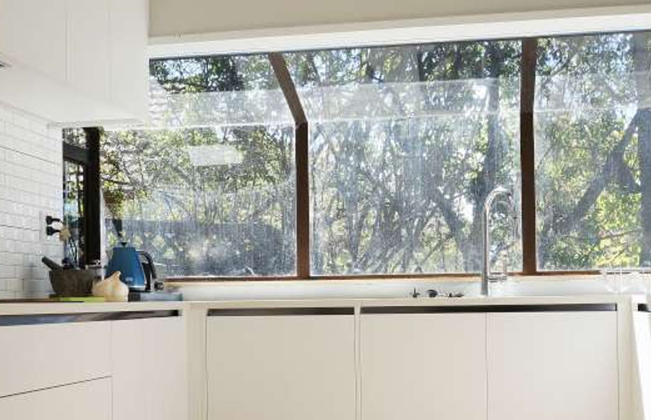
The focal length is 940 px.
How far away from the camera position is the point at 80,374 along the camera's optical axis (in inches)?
117

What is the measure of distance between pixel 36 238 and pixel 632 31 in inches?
105

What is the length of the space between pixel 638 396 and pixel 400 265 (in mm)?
1342

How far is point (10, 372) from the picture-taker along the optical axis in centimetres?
257

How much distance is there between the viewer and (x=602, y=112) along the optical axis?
4.25 meters

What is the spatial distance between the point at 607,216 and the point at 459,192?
0.67 meters

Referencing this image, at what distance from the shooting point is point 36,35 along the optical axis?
3.18 m

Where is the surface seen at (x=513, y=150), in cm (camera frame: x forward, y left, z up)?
(435, -86, 27)

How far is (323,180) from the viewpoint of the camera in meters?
4.52

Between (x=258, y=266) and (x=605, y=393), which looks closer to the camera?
(x=605, y=393)

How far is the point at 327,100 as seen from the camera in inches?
177

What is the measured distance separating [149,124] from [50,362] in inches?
65.4

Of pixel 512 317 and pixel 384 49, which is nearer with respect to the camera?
pixel 512 317

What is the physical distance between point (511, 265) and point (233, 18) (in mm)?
1657

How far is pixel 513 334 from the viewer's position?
368 cm

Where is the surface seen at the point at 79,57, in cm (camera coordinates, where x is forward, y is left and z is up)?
(353, 90, 55)

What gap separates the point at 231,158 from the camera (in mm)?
4594

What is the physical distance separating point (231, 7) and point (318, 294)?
1.34 metres

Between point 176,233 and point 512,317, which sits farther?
point 176,233

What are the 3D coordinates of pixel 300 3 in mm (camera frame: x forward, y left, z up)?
(4175, 108, 887)

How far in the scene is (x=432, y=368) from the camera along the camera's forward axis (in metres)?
3.72
